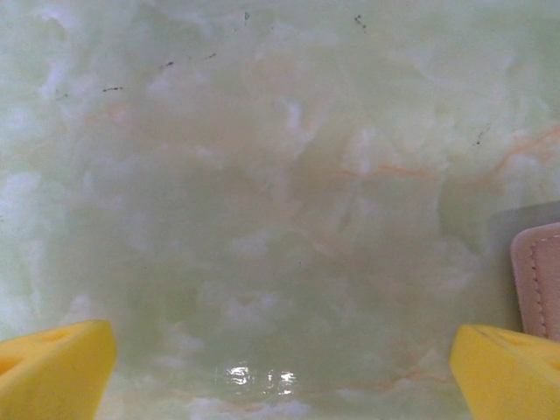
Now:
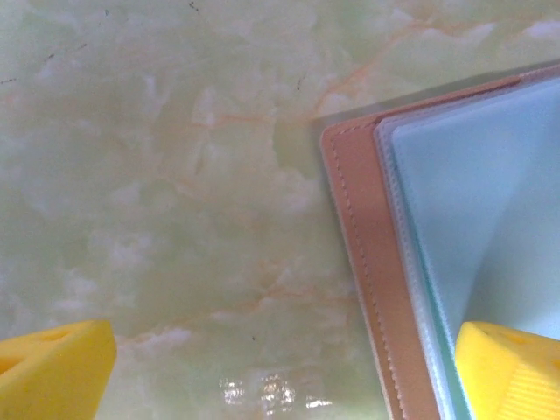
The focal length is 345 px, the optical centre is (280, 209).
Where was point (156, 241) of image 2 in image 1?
[281, 302]
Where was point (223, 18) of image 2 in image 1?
[396, 42]
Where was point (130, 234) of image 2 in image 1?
[251, 292]
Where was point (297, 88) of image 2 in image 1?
[476, 143]
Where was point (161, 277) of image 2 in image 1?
[283, 344]
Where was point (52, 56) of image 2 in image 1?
[170, 64]
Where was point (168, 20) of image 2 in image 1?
[325, 35]
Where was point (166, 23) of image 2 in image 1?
[322, 39]
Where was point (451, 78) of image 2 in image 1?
out of view
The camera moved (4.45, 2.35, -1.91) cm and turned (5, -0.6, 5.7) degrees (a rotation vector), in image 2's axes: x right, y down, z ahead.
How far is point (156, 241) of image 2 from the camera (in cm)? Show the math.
Match in image 1: (281, 302)
Lens distortion: small
With the camera's turn undone = (281, 302) rotated by (-5, 0.6, -5.7) degrees = (296, 334)
Shift in x = 296 - 156 = 140 px
Pixels from centre = 296 - 280 = 16 px
Depth = (focal length * move right - pixels from centre * move ahead) / shift = (345 * 4.45 - 16 * (-1.91)) / 140 = (1535.25 - (-30.56)) / 140 = 1565.81 / 140 = 11.2 cm
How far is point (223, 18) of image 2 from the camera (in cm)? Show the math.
Match in image 1: (396, 42)
Lens distortion: small
With the camera's turn undone = (396, 42) rotated by (-5, 0.6, -5.7) degrees = (380, 67)
Shift in x = 380 - 223 = 157 px
Pixels from centre = 380 - 280 = 100 px
Depth = (focal length * move right - pixels from centre * move ahead) / shift = (345 * 4.45 - 100 * (-1.91)) / 157 = (1535.25 - (-191)) / 157 = 1726.25 / 157 = 11.0 cm
